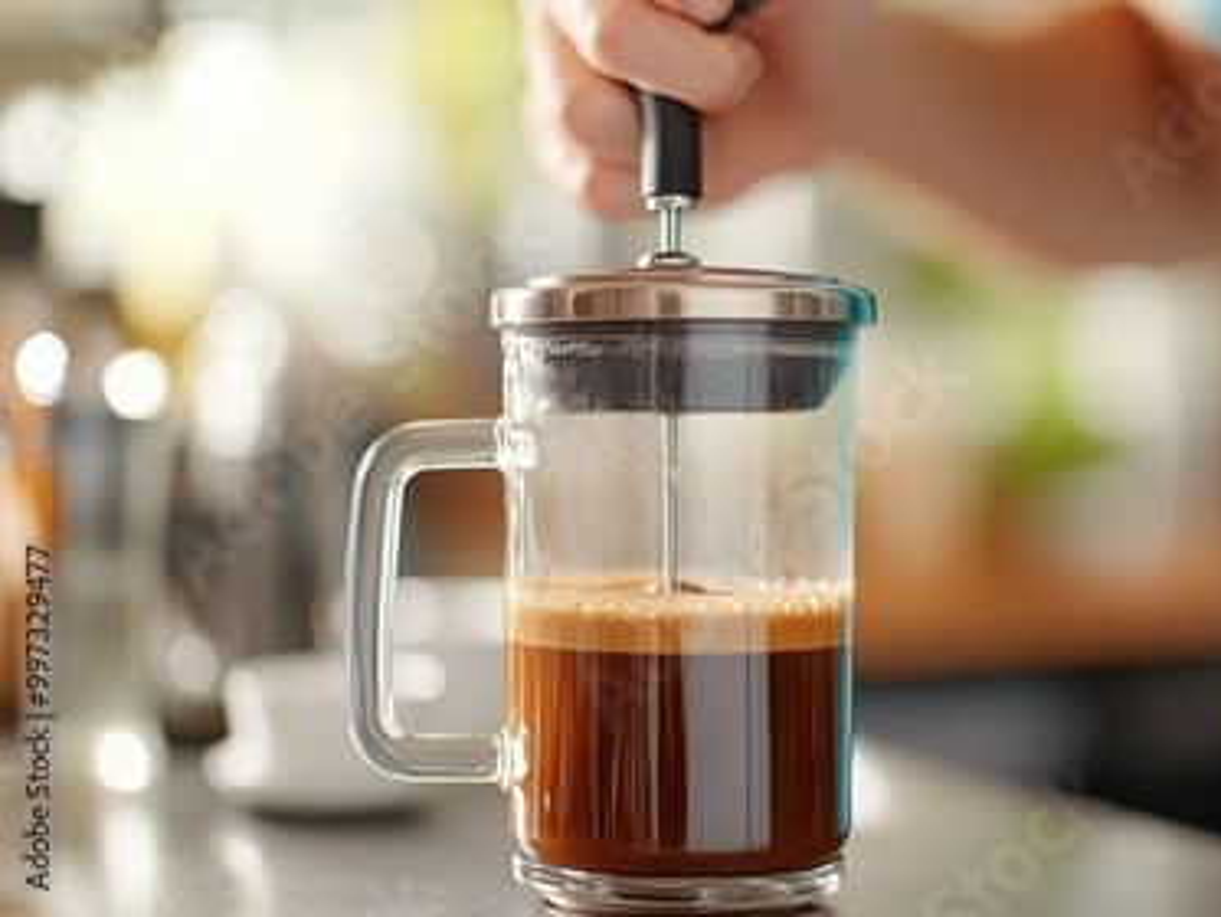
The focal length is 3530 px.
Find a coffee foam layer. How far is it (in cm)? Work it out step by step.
Position in the image: (679, 617)
Opposite edges: (509, 617), (846, 620)
Span in pixels = √((846 - 509)² + (620 - 617)²) = 337 px
Actual span ≈ 8.9 cm
Depth = focal length · actual span / span in pixels = 3530 · 8.9 / 337 = 93.2 cm
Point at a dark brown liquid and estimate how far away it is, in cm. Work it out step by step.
Position in the image: (679, 728)
Opposite edges: (512, 718), (849, 741)
Span in pixels = √((849 - 512)² + (741 - 718)²) = 338 px
Actual span ≈ 9.0 cm
Depth = focal length · actual span / span in pixels = 3530 · 9.0 / 338 = 94.0 cm
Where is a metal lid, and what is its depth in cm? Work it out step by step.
Position in the image: (682, 296)
Opposite edges: (492, 302), (872, 296)
Span in pixels = √((872 - 492)² + (302 - 296)²) = 380 px
Actual span ≈ 10.0 cm
Depth = focal length · actual span / span in pixels = 3530 · 10.0 / 380 = 92.9 cm
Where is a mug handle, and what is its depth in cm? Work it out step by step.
Position in the image: (378, 600)
Opposite edges: (404, 777), (407, 424)
Span in pixels = √((407 - 404)² + (777 - 424)²) = 353 px
Actual span ≈ 9.8 cm
Depth = focal length · actual span / span in pixels = 3530 · 9.8 / 353 = 98.0 cm
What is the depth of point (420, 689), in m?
1.303
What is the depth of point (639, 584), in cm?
94.7
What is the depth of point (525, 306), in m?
0.941
